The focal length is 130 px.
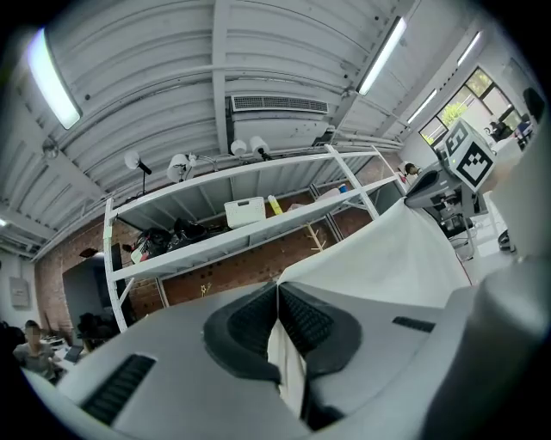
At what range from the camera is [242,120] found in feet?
3.759

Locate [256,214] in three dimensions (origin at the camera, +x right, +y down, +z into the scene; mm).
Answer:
(-112, -28, 744)

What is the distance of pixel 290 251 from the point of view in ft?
4.458

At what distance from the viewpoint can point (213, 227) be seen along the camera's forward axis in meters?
0.726

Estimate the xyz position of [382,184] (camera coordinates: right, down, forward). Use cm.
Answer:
(116.0, -38.4, 116.4)

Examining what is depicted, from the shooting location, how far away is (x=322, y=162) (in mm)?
1190

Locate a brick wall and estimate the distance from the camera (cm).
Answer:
(232, 270), 116.2 cm

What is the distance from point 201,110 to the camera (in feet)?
3.423

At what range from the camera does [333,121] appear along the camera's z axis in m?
1.849

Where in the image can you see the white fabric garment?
[379,257]

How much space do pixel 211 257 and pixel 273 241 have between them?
24.90 inches

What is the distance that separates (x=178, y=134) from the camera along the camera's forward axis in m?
1.144

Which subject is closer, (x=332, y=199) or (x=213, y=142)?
(x=332, y=199)

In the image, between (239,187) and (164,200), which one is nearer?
(164,200)

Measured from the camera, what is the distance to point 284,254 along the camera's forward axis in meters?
1.332

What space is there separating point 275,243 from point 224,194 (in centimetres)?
70.6

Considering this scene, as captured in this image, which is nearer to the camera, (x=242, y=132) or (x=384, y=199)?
(x=242, y=132)

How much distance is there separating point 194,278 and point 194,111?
172.1 cm

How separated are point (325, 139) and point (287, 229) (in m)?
1.765
